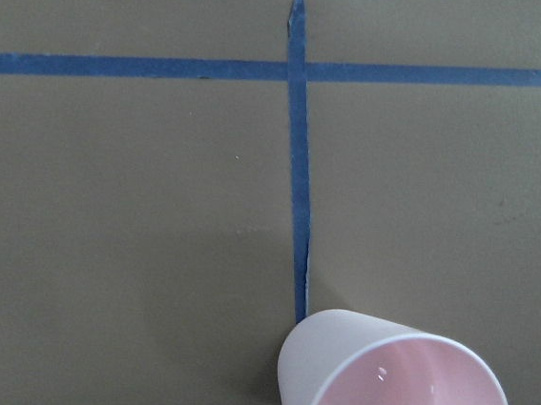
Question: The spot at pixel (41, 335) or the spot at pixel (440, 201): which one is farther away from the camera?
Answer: Looks like the spot at pixel (440, 201).

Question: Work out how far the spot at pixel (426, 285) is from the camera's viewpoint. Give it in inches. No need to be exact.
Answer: Somewhere near 9 inches.

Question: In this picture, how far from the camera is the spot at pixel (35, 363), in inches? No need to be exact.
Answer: About 8 inches from the camera.

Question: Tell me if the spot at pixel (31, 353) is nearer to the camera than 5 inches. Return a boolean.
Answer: false

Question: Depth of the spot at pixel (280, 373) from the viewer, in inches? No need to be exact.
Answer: 8 inches, roughly.

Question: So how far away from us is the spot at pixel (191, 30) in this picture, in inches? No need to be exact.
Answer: Depth: 9 inches.

